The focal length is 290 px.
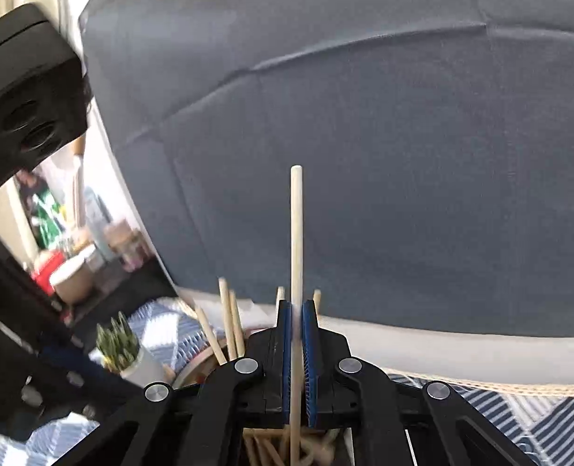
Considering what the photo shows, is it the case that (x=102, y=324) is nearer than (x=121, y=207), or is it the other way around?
(x=102, y=324)

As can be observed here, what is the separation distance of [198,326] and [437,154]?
0.405 metres

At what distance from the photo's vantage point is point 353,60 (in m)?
0.194

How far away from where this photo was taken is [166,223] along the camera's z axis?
18.34 inches

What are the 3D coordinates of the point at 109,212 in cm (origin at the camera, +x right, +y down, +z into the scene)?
(-42.7, -5.1, 60.0)

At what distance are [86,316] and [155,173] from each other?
1.007 feet

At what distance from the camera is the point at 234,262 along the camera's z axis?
0.412 metres

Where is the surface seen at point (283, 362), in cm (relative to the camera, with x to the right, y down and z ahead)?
(-0.1, 3.9, 8.1)

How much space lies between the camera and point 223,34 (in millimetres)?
234

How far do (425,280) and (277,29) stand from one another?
0.913 ft

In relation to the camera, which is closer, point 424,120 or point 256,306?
point 424,120

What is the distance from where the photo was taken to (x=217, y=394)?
0.065m

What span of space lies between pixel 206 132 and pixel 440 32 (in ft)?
0.862

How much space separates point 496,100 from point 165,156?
0.395 metres

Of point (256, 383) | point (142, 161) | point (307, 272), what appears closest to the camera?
point (256, 383)

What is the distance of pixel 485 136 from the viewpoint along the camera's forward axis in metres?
0.170

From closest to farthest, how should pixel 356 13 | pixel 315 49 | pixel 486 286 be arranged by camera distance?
pixel 356 13
pixel 315 49
pixel 486 286

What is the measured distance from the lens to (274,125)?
26.2 cm

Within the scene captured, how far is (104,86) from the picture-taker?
1.247ft

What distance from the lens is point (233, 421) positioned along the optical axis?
0.058 m

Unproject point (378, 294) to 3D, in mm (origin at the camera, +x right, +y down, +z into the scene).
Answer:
(102, 69, 306)

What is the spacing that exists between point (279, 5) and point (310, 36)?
0.146ft
